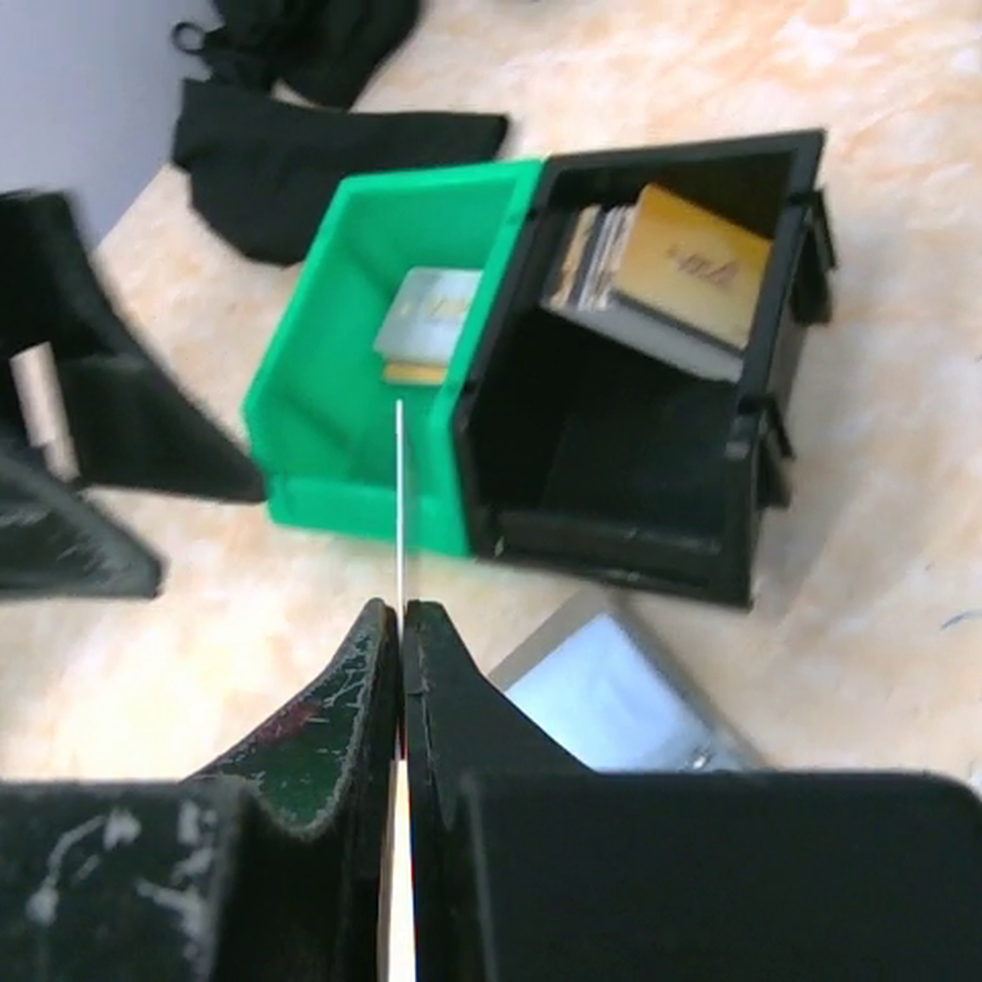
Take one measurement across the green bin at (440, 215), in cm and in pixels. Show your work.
Physical size ≈ 18.3 cm
Opposite edges: (346, 534), (415, 170)
Size in pixels = √((415 − 346)² + (534 − 170)²) = 370 px
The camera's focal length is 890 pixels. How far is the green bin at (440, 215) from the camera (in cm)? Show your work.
Depth = focal length × physical size ÷ size in pixels = 890 × 18.3 ÷ 370 = 44.0 cm
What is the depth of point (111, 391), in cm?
29.3
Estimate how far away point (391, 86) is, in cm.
63.1
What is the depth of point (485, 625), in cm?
40.4
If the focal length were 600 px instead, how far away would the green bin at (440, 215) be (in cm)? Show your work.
Depth = focal length × physical size ÷ size in pixels = 600 × 18.3 ÷ 370 = 29.7 cm
